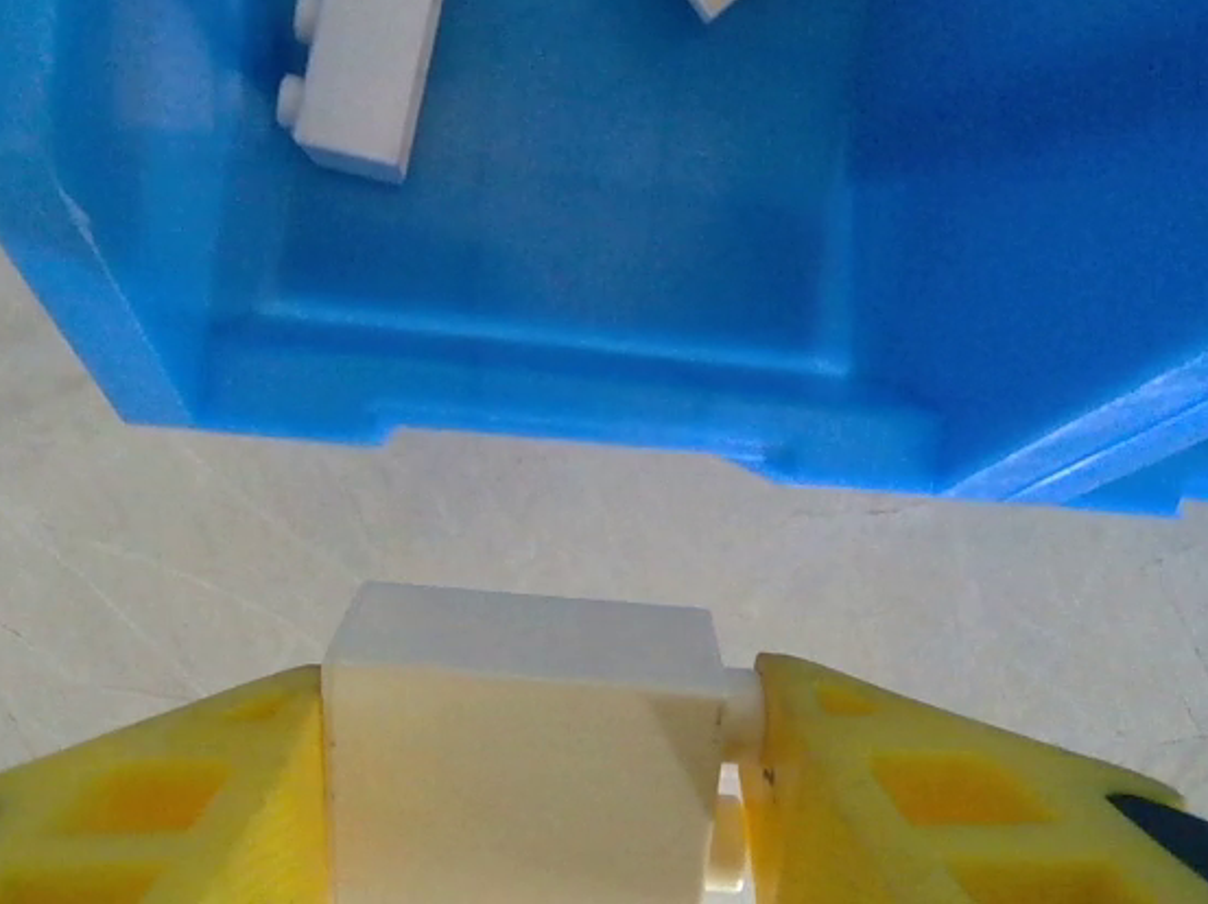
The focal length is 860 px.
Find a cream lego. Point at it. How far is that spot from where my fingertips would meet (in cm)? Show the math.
Where the fingertips would meet: pixel (540, 711), depth ≈ 9.3 cm
Cream lego: pixel (514, 723), depth ≈ 8.0 cm
Forward = object depth − fingertip depth = 8.0 − 9.3 = -1.3 cm
Right of the fingertips ≈ -0.3 cm
Down from the fingertips ≈ -0.3 cm
Total distance = √(forward² + right² + down²) = √((-1.3)² + (-0.3)² + (-0.3)²) = 1.4 cm
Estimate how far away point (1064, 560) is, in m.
0.223
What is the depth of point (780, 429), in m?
0.148
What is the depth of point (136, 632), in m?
0.196
